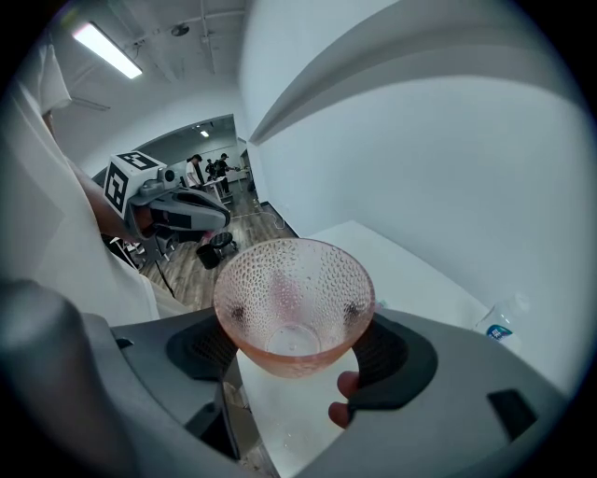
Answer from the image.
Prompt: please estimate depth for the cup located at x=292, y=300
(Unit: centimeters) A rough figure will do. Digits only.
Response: 10

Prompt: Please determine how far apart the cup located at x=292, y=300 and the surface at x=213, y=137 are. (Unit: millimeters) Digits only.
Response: 6065

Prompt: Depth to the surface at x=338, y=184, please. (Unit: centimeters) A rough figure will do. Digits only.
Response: 78

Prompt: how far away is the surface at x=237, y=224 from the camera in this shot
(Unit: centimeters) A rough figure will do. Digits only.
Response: 269

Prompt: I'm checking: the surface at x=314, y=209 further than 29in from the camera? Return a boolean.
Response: True

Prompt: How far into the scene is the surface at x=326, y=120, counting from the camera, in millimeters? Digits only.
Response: 652

